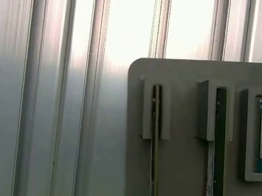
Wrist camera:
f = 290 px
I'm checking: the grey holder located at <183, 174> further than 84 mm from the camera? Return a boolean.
True
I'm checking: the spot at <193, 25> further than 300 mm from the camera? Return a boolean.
False
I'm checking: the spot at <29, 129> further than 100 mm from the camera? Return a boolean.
True
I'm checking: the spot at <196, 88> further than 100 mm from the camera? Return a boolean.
True
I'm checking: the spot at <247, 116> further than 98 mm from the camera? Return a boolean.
True
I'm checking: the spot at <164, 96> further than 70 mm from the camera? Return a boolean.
True
